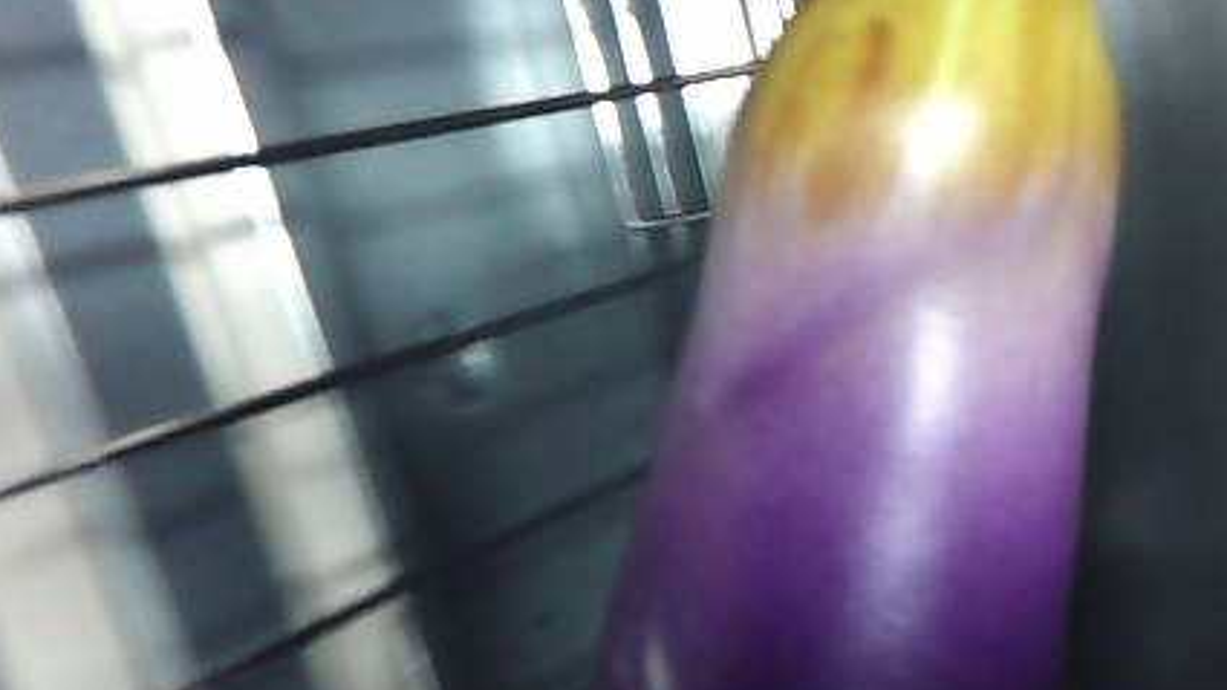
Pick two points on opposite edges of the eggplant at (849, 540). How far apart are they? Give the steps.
Real size ≈ 3.5 cm
Endpoints: (638, 525), (1073, 556)
Size in the image = sqrt((1073 - 638)^2 + (556 - 525)^2) = 436 px
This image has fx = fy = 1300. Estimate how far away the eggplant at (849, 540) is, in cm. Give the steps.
Distance from the camera = focal length * real size / size in the image = 1300 * 3.5 / 436 = 10.4 cm
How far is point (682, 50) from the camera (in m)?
0.244
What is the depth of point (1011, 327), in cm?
10.0
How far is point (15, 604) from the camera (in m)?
0.182
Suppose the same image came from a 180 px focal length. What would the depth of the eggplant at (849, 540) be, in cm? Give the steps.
Distance from the camera = focal length * real size / size in the image = 180 * 3.5 / 436 = 1.4 cm
